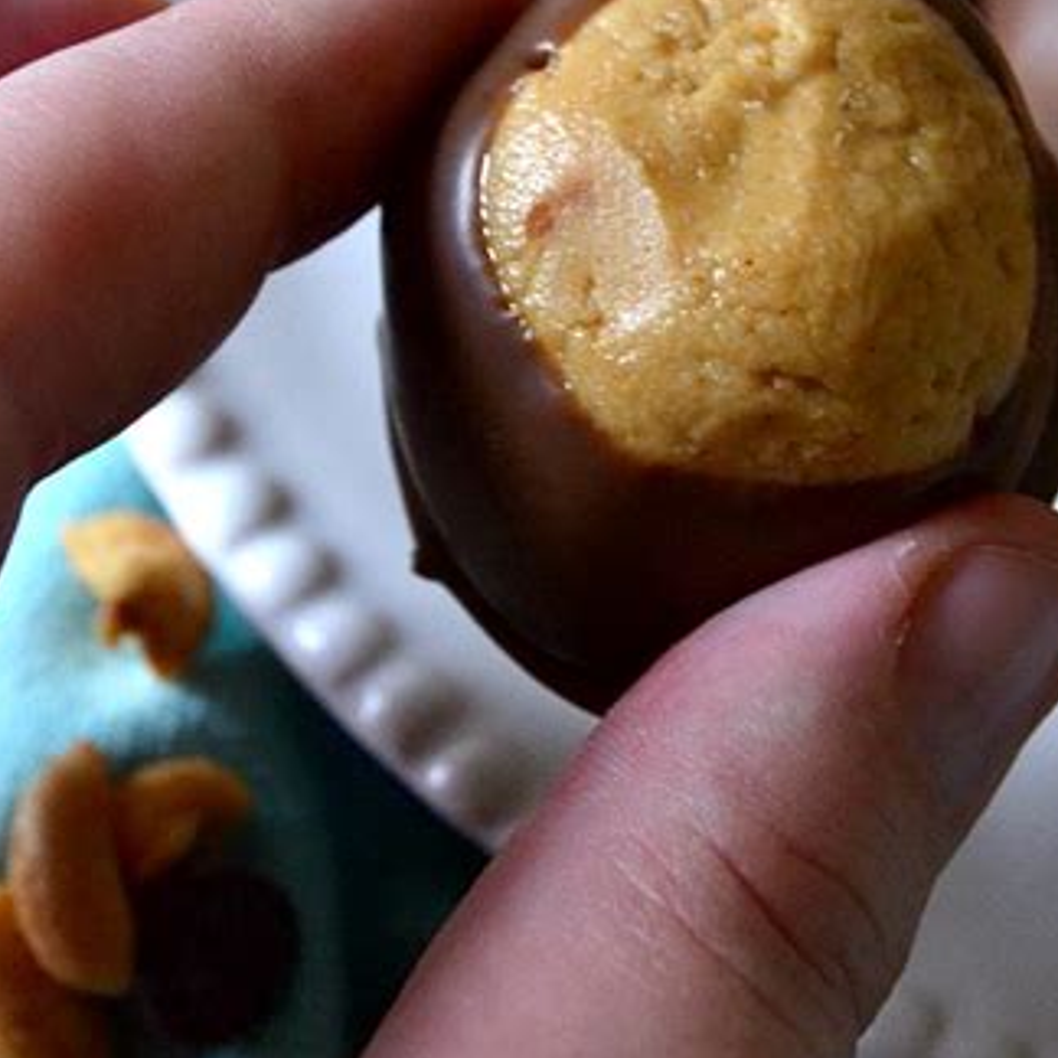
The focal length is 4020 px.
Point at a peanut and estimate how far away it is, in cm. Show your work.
Pixel: (73, 876)
Edge pixels: (60, 755), (86, 991)
Size in the image = √((86 − 60)² + (991 − 755)²) = 237 px
True size ≈ 1.3 cm
Distance from the camera = focal length × true size ÷ size in the image = 4020 × 1.3 ÷ 237 = 22.1 cm
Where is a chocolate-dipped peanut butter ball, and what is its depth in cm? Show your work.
Pixel: (720, 288)
Edge pixels: (445, 582), (981, 27)
Size in the image = √((981 − 445)² + (582 − 27)²) = 772 px
True size ≈ 3.4 cm
Distance from the camera = focal length × true size ÷ size in the image = 4020 × 3.4 ÷ 772 = 17.7 cm
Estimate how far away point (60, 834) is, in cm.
22.8
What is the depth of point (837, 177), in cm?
17.7
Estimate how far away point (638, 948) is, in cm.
17.0
